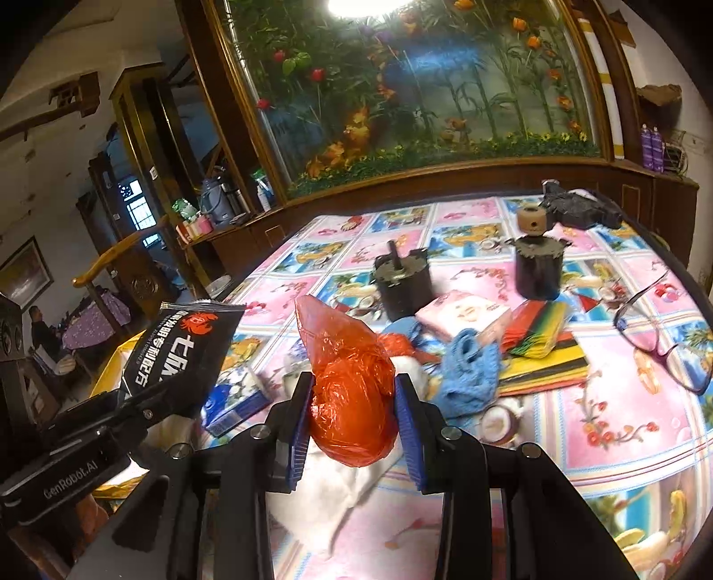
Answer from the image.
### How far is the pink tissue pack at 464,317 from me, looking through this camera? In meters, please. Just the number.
0.221

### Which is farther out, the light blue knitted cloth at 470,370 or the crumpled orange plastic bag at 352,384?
light blue knitted cloth

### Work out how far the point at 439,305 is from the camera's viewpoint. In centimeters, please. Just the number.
25.6

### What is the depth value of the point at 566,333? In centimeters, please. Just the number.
18.0

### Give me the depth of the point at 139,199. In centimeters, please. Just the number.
296.8

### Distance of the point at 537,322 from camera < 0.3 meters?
yes

